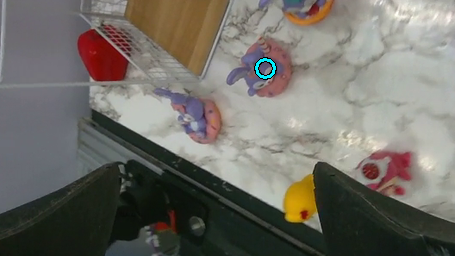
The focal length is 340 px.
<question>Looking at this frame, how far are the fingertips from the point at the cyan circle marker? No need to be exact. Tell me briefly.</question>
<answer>0.21 metres away.</answer>
